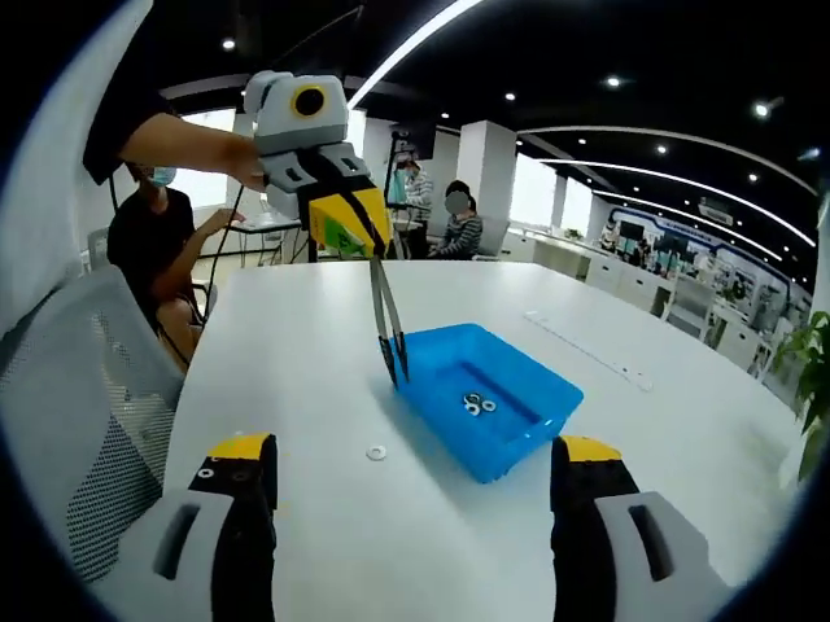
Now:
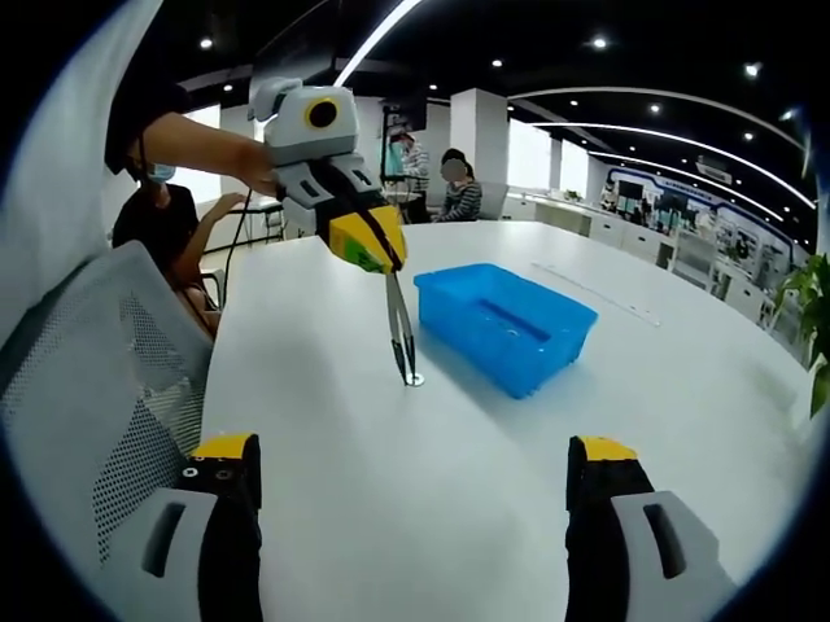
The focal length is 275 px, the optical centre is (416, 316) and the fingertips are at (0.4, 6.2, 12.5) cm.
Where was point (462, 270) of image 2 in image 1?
[444, 331]
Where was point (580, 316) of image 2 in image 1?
[565, 396]
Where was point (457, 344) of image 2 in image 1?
[427, 418]
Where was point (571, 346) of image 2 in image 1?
[550, 430]
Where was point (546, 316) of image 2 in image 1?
[529, 390]
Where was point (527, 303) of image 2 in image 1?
[509, 372]
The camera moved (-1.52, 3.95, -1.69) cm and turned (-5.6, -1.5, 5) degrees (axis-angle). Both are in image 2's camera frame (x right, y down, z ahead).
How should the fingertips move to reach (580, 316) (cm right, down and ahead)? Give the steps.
In image 1: (565, 396)
Lens distortion: too large to triangulate
Depth by eye ≈ 24.4 cm
Right of the camera ≈ 16.7 cm
Down from the camera ≈ 0.0 cm
Offset = (right, down, depth) − fingertips = (16.7, 0.0, 24.4) − (0.4, 6.2, 12.5) = (16.3, -6.2, 11.9) cm
Is that point where the fingertips would close? no
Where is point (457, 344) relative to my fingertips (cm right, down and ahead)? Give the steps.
In image 1: (427, 418)
Lens distortion: too large to triangulate
Depth by eye ≈ 25.9 cm
Right of the camera = (x − centre x) × depth ÷ focal length = (457 − 416) × 25.9 ÷ 275 = 3.9 cm
Down from the camera = (y − centre y) × depth ÷ focal length = (344 − 316) × 25.9 ÷ 275 = 2.6 cm
Offset = (right, down, depth) − fingertips = (3.9, 2.6, 25.9) − (0.4, 6.2, 12.5) = (3.5, -3.6, 13.4) cm
Is that point where the fingertips would close? no
